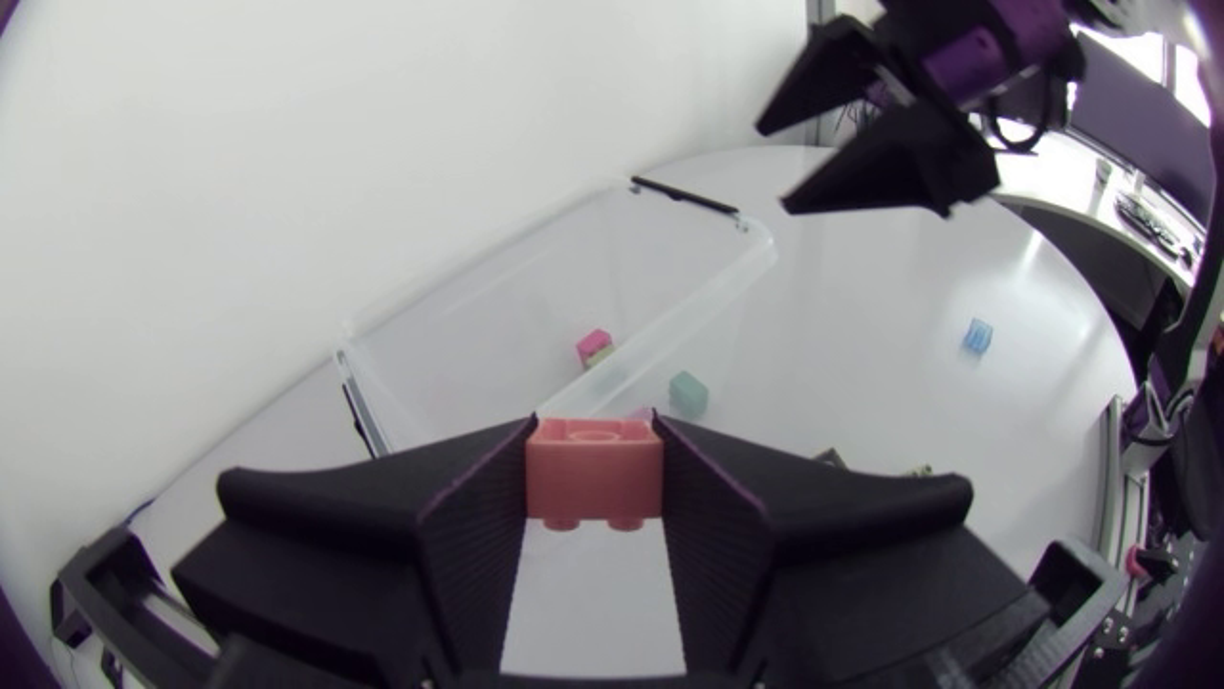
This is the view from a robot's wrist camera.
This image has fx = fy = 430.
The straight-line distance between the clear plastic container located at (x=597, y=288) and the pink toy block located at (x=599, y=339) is 52 mm.
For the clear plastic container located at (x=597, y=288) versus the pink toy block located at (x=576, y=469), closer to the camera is the pink toy block.
